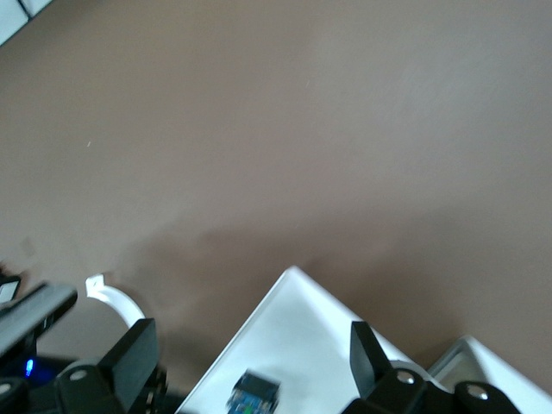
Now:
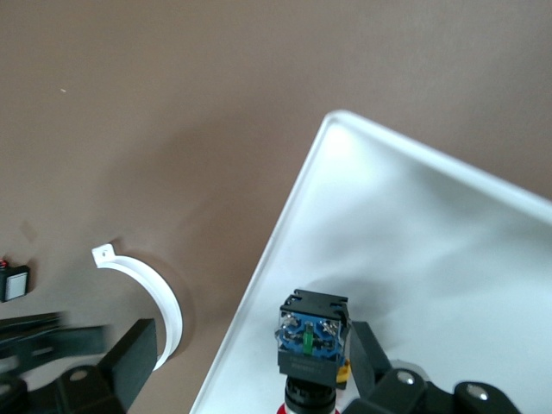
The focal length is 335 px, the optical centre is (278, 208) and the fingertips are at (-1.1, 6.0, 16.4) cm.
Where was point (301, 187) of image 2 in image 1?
[264, 304]
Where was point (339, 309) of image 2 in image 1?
[272, 392]
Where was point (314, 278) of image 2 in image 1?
[260, 363]
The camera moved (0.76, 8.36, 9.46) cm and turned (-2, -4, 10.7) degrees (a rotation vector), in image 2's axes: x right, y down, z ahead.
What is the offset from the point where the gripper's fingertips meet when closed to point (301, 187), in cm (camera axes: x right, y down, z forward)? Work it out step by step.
In image 1: (264, 304)
Lens distortion: small
Without the rotation = (264, 304) rotated by (2, 4, -10.7) degrees = (304, 290)
Shift in y = 290 - 187 = 103 px
Pixels from centre = 290 - 208 = 82 px
Depth = (focal length × move down - pixels from centre × move ahead) / shift = (335 × 8.36 - 82 × 9.46) / 103 = (2800.6 - 775.72) / 103 = 2024.88 / 103 = 19.7 cm
Right of the camera = (x - centre x) × depth / focal length = (301 - 278) × 19.7 / 335 = 1.4 cm
Down from the camera = (y - centre y) × depth / focal length = (187 - 208) × 19.7 / 335 = -1.2 cm
From the fingertips = (right, down, depth) - fingertips = (1.4, -1.2, 19.7) - (-1.1, 6.0, 16.4) = (2.5, -7.2, 3.3) cm
Would the fingertips close on that exact spot? no
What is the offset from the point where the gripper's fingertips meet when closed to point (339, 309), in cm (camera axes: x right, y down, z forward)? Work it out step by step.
In image 1: (272, 392)
Lens distortion: small
Without the rotation = (272, 392) rotated by (2, 4, -10.7) degrees = (328, 374)
Shift in y = 374 - 309 = 65 px
Pixels from centre = 374 - 208 = 166 px
Depth = (focal length × move down - pixels from centre × move ahead) / shift = (335 × 8.36 - 166 × 9.46) / 65 = (2800.6 - 1570.36) / 65 = 1230.24 / 65 = 18.9 cm
Right of the camera = (x - centre x) × depth / focal length = (339 - 278) × 18.9 / 335 = 3.4 cm
Down from the camera = (y - centre y) × depth / focal length = (309 - 208) × 18.9 / 335 = 5.7 cm
From the fingertips = (right, down, depth) - fingertips = (3.4, 5.7, 18.9) - (-1.1, 6.0, 16.4) = (4.5, -0.3, 2.5) cm
Would the fingertips close on that exact spot? no
